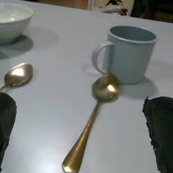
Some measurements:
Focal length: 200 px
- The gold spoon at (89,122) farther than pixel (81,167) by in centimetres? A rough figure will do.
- approx. 5 cm
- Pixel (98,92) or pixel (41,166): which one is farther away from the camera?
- pixel (98,92)
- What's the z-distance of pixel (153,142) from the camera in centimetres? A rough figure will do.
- approx. 9 cm
